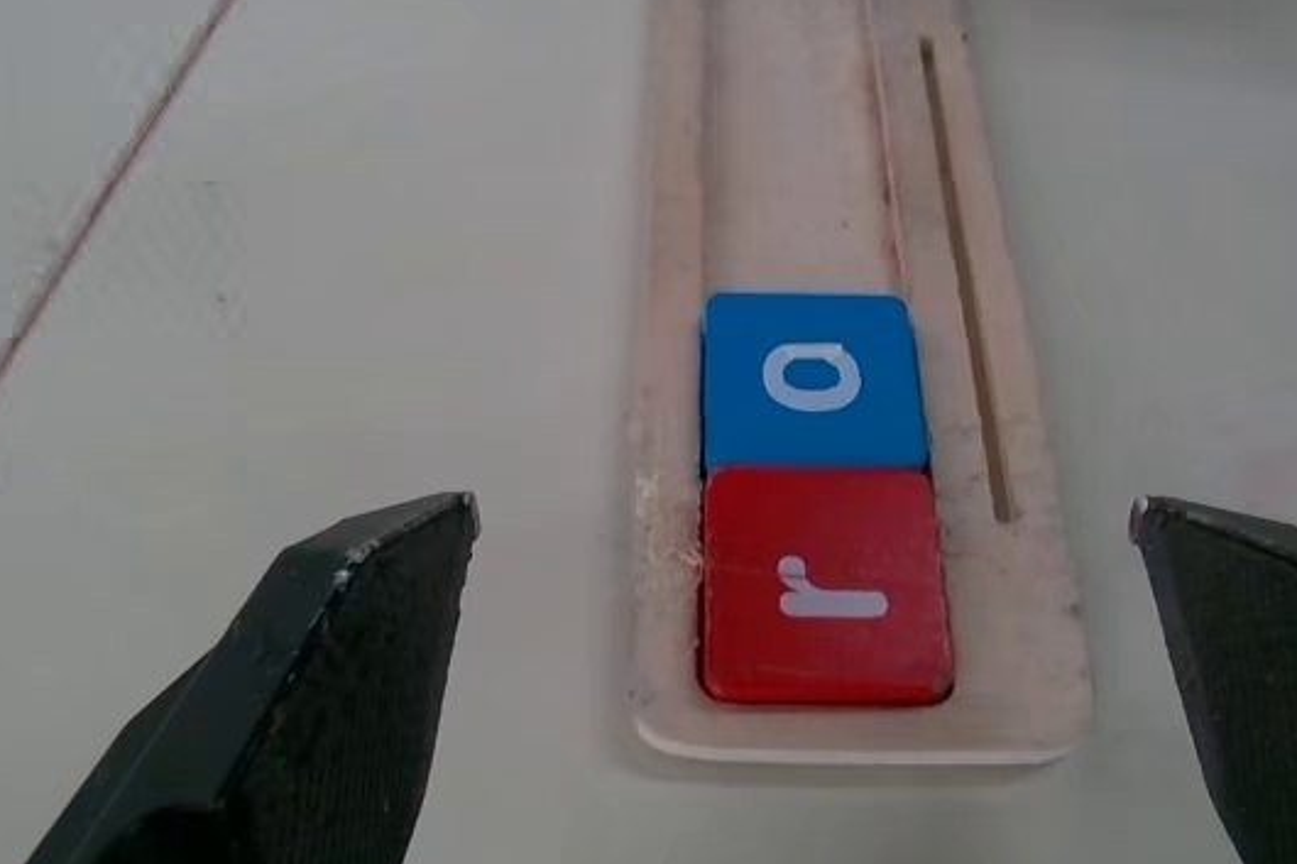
1. In terms of real-world dimensions, which object is larger, the blue block at (811, 375) or the wooden tray at (818, 155)?
the wooden tray
2. With respect to the wooden tray at (818, 155), what is the relative position of the blue block at (811, 375) along the camera's left/right, up/down and forward/back axes?
left 0.4 centimeters, then down 4.1 centimeters, then back 2.9 centimeters
